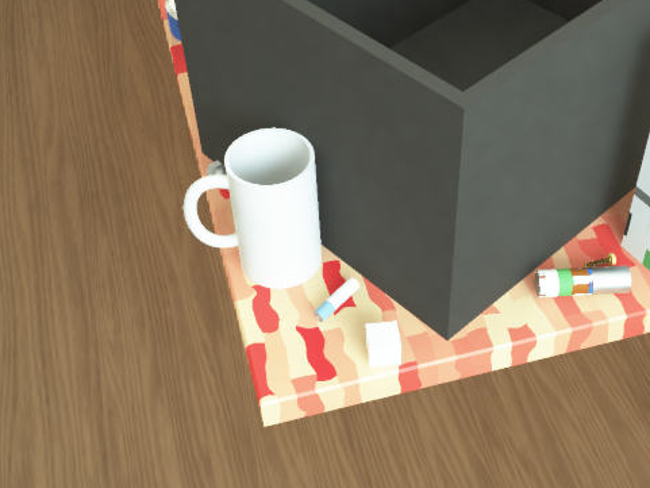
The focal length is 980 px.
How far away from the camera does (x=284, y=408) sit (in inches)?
27.90

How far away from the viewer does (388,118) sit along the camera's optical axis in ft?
2.08

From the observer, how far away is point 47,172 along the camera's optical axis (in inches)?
74.29

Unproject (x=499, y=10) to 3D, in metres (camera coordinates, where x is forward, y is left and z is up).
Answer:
(1.018, -0.181, 0.243)

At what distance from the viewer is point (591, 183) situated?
76.0 cm

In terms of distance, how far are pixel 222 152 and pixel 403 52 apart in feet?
0.77

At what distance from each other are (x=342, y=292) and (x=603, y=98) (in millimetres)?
240

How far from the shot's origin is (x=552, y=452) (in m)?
1.42

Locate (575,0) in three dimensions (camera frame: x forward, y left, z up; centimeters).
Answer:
(97.9, -25.0, 24.4)

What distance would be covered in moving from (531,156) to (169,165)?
1.30 meters

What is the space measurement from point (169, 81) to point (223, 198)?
4.193 feet

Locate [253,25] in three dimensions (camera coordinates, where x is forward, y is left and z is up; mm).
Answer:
(701, 51, 156)

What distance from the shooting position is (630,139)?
76.9 centimetres

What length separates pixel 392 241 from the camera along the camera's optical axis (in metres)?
0.71

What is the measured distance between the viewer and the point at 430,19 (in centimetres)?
100.1

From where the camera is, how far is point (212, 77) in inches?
31.23
